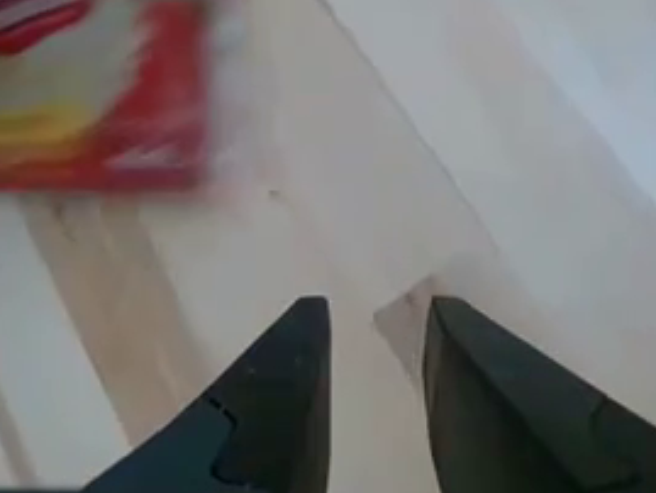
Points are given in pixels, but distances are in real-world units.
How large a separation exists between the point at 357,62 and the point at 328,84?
1.2cm

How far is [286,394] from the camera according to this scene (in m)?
0.08

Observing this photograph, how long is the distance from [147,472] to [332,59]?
0.686ft

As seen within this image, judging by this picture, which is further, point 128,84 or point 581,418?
point 128,84

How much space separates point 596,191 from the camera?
0.23m

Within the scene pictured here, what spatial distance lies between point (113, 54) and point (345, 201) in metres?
0.10

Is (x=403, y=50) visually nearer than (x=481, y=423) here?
No

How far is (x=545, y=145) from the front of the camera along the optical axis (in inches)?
9.17

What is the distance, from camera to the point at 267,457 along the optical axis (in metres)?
0.07

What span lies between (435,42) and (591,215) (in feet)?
0.23

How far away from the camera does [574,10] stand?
23.5 cm

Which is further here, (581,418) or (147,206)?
(147,206)

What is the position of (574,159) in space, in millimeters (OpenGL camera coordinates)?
(71, 25, -230)

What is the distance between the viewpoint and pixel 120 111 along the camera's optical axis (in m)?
0.27

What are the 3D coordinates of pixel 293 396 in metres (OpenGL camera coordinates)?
(-0.003, -0.014, -0.076)

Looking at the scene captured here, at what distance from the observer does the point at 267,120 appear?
0.26 metres

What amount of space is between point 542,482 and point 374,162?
0.596ft

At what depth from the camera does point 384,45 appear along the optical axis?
25.1cm

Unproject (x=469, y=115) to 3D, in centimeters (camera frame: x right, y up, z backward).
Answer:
(4.3, 4.0, -24.0)

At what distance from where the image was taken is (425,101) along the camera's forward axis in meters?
0.24

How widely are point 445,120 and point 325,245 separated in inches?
2.10
